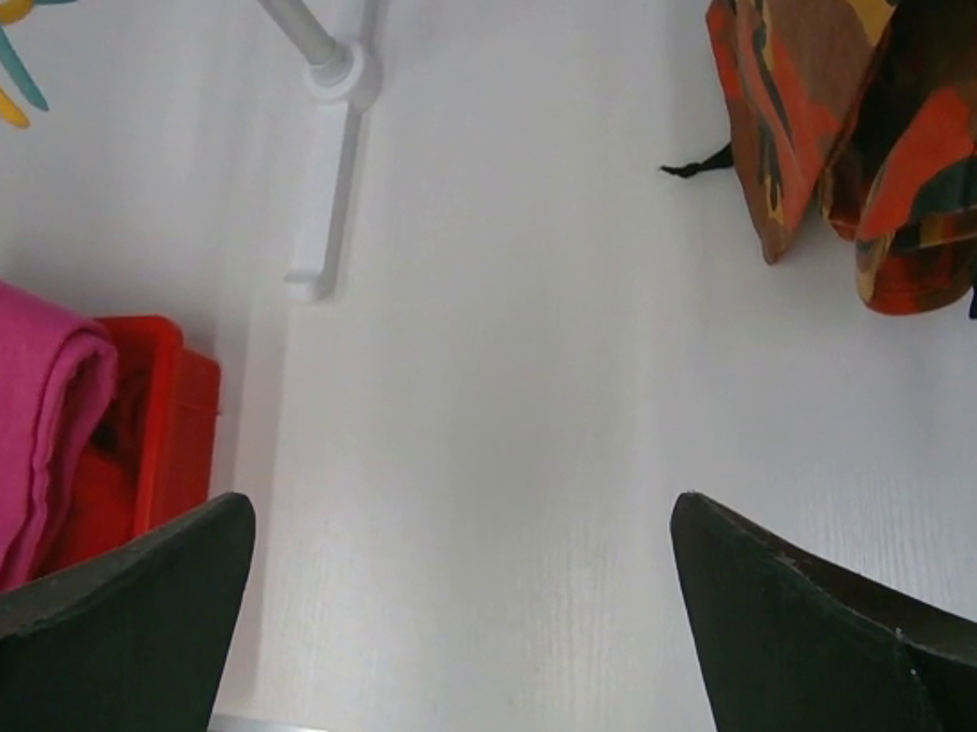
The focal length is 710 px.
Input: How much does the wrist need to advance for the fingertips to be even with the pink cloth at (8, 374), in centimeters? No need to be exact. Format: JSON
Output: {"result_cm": 22}
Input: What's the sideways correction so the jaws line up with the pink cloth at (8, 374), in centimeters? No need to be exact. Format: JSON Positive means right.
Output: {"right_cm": -30}
